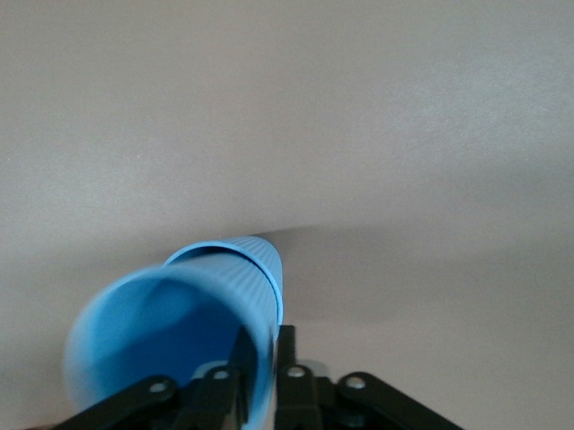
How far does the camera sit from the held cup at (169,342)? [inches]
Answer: 7in.
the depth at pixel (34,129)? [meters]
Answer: 0.33m.
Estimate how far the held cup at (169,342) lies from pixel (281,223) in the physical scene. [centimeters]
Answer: 15cm.
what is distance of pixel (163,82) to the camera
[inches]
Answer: 12in.
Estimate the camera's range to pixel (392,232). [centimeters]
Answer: 30cm.
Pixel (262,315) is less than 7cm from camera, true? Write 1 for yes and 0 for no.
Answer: 0
